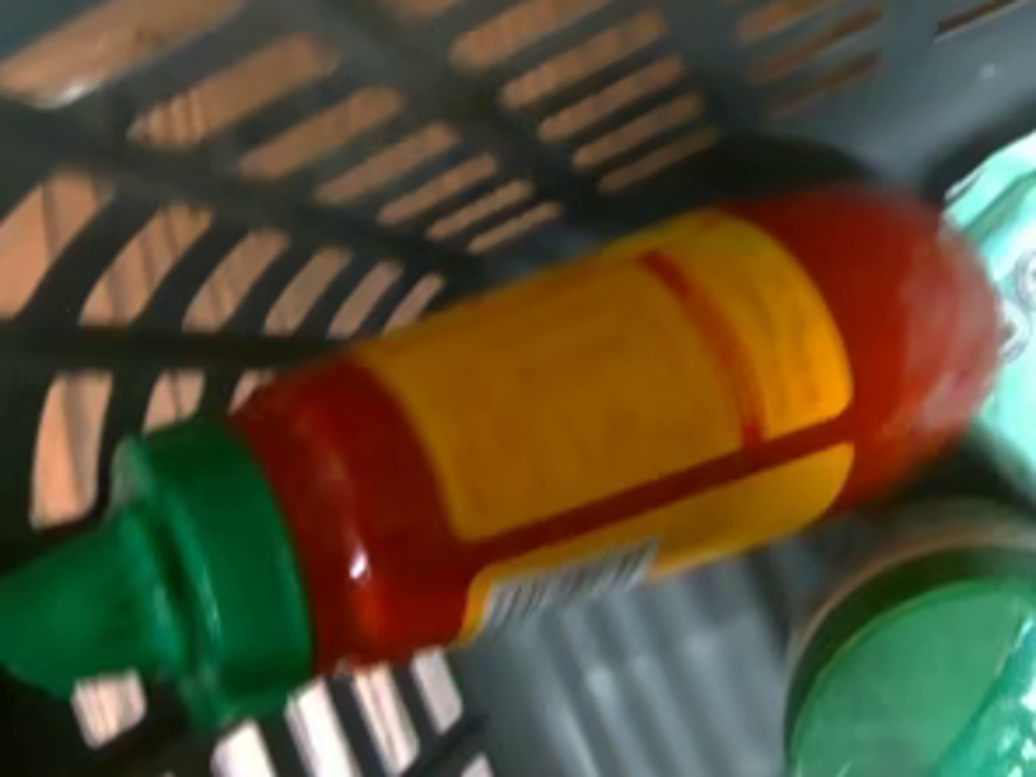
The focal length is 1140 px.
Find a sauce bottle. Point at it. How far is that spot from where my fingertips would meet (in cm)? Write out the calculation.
Where the fingertips would meet: at (538, 731), depth ≈ 9.5 cm
Sauce bottle: at (610, 425), depth ≈ 16.1 cm
Forward = object depth - fingertip depth = 16.1 - 9.5 = 6.6 cm
Right of the fingertips ≈ 1.0 cm
Down from the fingertips ≈ -2.0 cm
Total distance = sqrt(forward^2 + right^2 + down^2) = sqrt(6.6^2 + 1.0^2 + (-2.0)^2) = 7.0 cm
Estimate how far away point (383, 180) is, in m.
0.185
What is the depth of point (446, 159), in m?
0.188
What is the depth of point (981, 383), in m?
0.207
